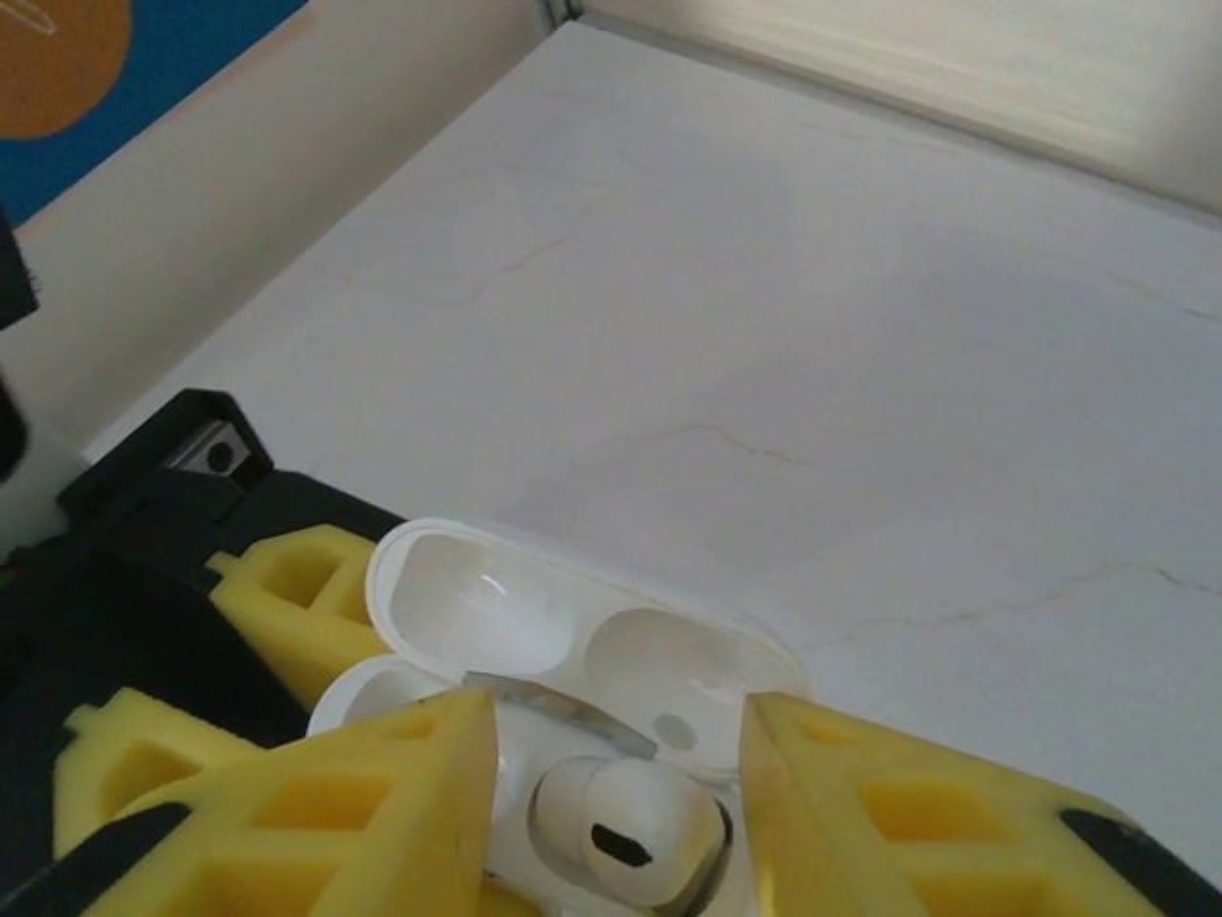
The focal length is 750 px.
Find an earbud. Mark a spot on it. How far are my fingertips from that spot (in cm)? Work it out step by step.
Where the fingertips would meet: pixel (618, 727), depth ≈ 9.4 cm
Earbud: pixel (631, 822), depth ≈ 8.2 cm
Forward = object depth - fingertip depth = 8.2 - 9.4 = -1.2 cm
Right of the fingertips ≈ 0.1 cm
Down from the fingertips ≈ 0.6 cm
Total distance = √(forward² + right² + down²) = √((-1.2)² + 0.1² + 0.6²) = 1.3 cm
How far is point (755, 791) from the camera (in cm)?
8.6
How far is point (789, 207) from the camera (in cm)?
55.5
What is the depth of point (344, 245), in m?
0.652
